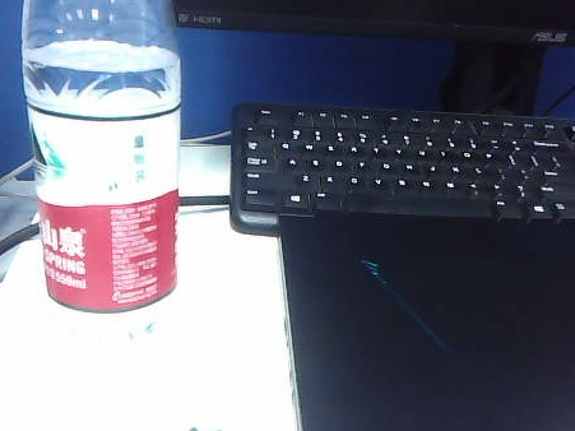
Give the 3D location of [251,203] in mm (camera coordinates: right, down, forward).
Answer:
(-26, -9, 426)

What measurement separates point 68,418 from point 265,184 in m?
0.239

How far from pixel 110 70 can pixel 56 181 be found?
53 mm

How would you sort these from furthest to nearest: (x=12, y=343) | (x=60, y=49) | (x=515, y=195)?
(x=515, y=195)
(x=12, y=343)
(x=60, y=49)

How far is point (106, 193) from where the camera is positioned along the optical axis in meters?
0.238

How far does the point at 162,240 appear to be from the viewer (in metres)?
0.263

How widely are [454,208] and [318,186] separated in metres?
0.104

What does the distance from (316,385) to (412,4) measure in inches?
12.95

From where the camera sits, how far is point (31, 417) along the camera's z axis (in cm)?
24.2

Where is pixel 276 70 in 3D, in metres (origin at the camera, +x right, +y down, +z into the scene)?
(-0.012, -0.150, 0.595)

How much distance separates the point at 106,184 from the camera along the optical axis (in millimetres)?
237

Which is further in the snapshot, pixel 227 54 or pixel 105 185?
pixel 227 54

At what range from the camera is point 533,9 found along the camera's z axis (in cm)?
47.3

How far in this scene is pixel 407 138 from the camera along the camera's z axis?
1.639 feet

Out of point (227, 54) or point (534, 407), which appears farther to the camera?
point (227, 54)

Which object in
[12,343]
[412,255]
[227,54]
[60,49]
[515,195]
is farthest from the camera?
[227,54]

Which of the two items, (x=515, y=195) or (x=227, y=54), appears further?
(x=227, y=54)

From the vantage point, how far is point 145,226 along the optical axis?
0.252m

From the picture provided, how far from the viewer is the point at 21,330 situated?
11.50 inches

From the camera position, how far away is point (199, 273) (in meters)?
0.353

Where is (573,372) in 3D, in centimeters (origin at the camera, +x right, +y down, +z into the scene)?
(12.8, 7.1, 26.9)

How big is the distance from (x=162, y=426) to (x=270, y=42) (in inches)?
16.92

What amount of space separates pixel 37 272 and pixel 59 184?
0.419 feet
